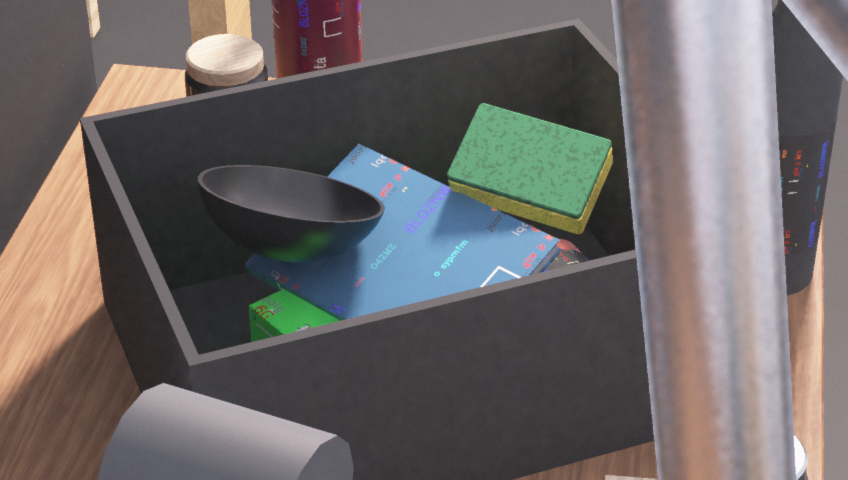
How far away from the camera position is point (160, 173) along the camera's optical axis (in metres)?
1.407

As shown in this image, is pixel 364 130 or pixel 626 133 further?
pixel 364 130

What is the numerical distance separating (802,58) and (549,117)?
239mm

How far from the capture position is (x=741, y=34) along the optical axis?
2.663ft

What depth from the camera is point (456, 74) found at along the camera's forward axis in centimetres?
145.6

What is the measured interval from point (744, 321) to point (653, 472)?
1.461ft

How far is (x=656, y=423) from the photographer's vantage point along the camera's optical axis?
940 millimetres

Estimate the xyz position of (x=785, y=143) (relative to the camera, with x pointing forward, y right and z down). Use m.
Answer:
(1.382, 0.267, -0.071)

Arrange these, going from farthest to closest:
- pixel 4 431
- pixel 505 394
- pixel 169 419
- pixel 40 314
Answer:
pixel 40 314 > pixel 4 431 > pixel 505 394 > pixel 169 419

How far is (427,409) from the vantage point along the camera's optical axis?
1233 mm

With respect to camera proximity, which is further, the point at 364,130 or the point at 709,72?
the point at 364,130

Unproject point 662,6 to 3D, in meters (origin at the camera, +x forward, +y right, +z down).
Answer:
(0.804, 0.102, -0.100)

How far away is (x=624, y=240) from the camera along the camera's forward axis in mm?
1470

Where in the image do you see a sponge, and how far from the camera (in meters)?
[531, 168], 1.346 meters

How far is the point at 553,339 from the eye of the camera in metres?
1.240

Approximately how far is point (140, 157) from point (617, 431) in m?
0.405

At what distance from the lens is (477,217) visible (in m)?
1.347

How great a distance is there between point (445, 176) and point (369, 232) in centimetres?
20.8
